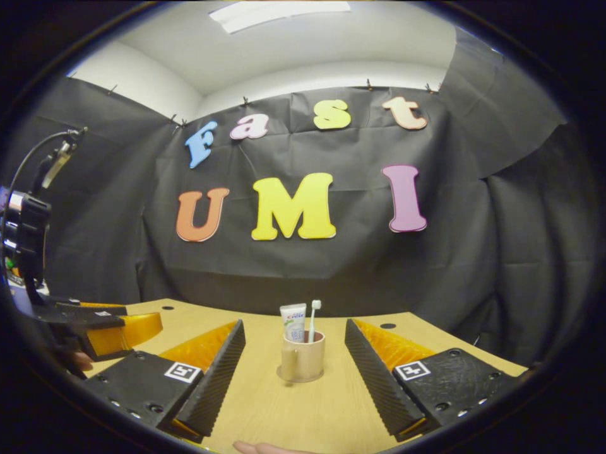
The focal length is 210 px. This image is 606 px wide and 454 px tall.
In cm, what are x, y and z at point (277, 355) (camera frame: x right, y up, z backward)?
(-5.8, -34.4, -38.2)

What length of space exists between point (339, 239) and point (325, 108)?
84.0 centimetres

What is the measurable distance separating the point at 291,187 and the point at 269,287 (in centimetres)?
49.5

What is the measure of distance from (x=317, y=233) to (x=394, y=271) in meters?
0.342

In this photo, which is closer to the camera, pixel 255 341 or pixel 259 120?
pixel 255 341

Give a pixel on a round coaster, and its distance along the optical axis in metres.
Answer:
[300,376], 0.265 metres

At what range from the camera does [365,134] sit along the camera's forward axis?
86.6 centimetres

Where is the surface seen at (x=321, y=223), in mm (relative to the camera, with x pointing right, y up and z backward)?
(74, 16, -797)

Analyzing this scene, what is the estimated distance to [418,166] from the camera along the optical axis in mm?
716

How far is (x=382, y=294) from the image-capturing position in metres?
0.671

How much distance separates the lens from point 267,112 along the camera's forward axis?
3.480ft

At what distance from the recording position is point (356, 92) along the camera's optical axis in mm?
940

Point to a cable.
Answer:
(29, 155)

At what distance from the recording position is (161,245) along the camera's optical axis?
0.931 meters

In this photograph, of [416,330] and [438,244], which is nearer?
[416,330]

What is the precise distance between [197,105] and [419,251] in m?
2.893

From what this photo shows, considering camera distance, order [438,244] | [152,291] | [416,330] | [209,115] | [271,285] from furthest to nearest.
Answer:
[209,115]
[152,291]
[271,285]
[438,244]
[416,330]

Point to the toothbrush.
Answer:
(311, 318)

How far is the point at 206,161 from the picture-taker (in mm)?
1067

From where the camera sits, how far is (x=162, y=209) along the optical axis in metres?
1.005
